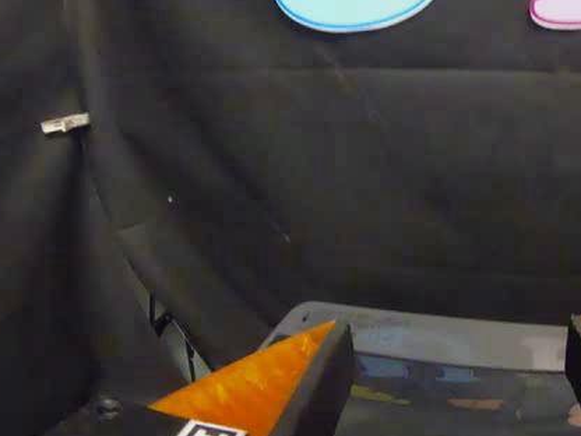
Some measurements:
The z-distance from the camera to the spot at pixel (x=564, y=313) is 693 mm.
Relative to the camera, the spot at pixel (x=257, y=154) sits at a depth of 832 mm.
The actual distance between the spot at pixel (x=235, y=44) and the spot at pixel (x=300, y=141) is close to 226 mm.
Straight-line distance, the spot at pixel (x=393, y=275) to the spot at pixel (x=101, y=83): 786 mm.
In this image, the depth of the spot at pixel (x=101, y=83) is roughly 953 mm.
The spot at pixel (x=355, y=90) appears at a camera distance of 669 mm.
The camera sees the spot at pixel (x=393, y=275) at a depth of 824 mm.
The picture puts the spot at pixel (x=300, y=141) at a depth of 770 mm.
